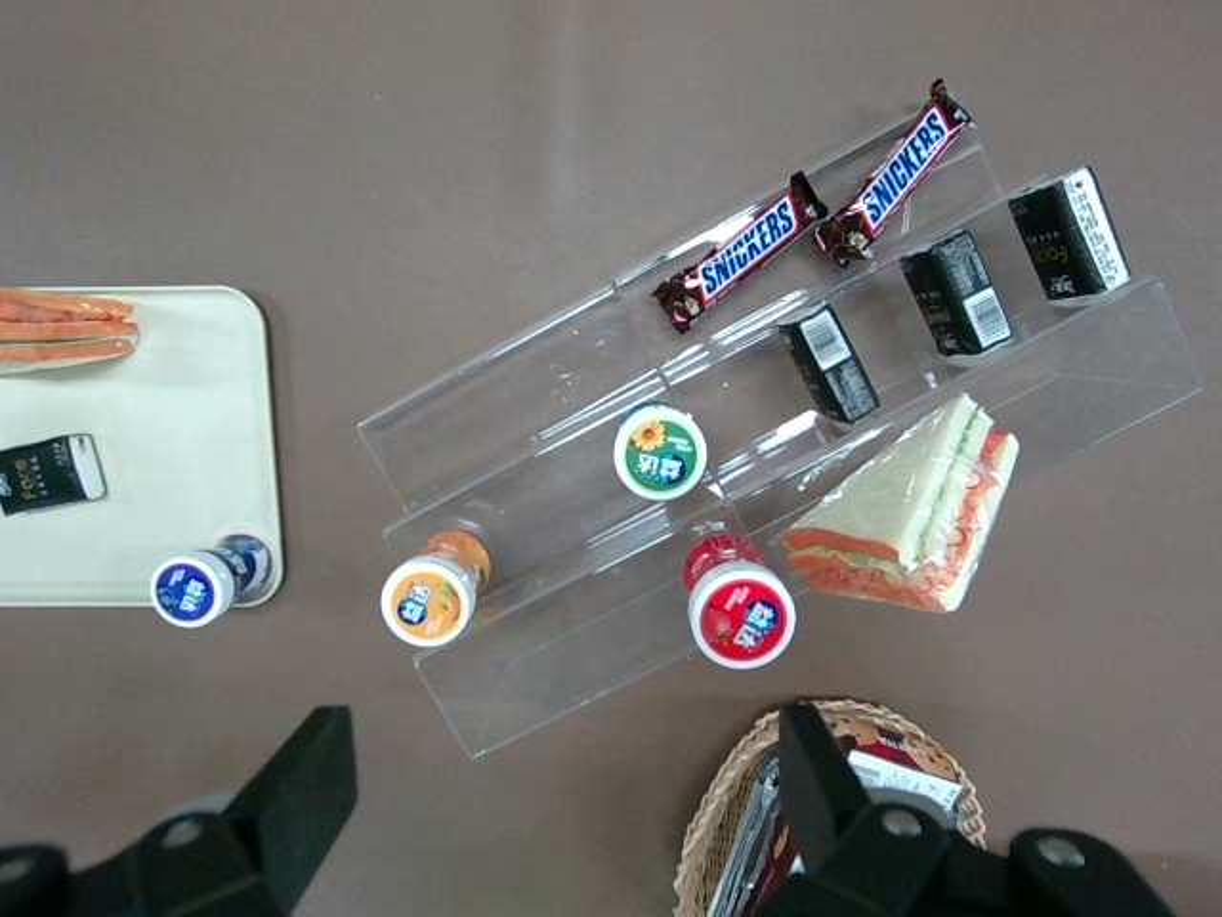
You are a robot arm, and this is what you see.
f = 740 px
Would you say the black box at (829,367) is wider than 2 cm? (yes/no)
yes

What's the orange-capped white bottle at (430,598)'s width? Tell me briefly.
5.0 cm

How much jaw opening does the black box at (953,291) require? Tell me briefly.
Maybe 4.8 cm.

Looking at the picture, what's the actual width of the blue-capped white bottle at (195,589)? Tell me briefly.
4.8 cm

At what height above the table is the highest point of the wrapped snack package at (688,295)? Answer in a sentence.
It reaches 5.0 cm.

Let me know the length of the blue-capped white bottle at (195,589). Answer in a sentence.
I'd guess 9.5 cm.

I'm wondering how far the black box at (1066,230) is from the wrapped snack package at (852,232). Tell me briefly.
14.0 cm

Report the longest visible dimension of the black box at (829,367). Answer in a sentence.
I'd guess 7.0 cm.

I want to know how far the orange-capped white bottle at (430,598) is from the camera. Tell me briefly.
Depth: 44.8 cm.

